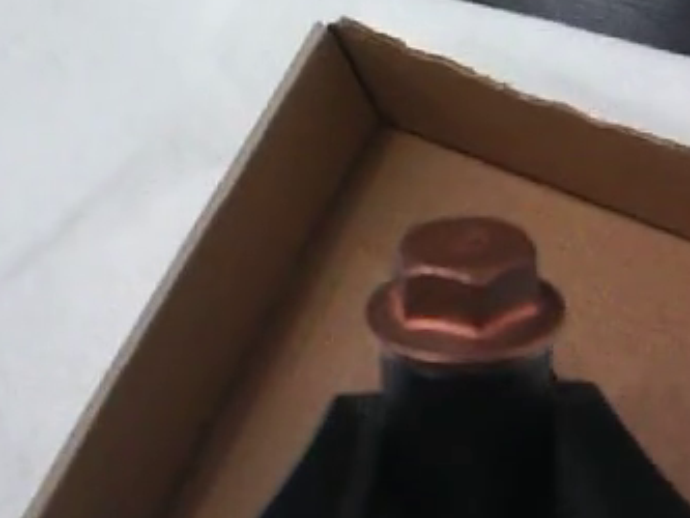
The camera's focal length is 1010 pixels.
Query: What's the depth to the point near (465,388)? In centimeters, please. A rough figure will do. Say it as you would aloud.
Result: ten centimetres
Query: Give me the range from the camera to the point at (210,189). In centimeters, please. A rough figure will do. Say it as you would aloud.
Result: thirty-one centimetres
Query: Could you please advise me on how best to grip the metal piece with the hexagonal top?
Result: Grip opposite flat sides of its head.
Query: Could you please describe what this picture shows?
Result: A copper-coloured hex-head bolt with a flange is seen close up above dark gripper-like parts, with the corner of an open brown cardboard box behind it on a whitish surface.
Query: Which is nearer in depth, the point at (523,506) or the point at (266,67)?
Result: the point at (523,506)
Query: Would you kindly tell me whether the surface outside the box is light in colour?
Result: Yes, it is whitish.
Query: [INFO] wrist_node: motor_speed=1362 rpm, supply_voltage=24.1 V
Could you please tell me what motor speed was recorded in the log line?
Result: 1362 rpm
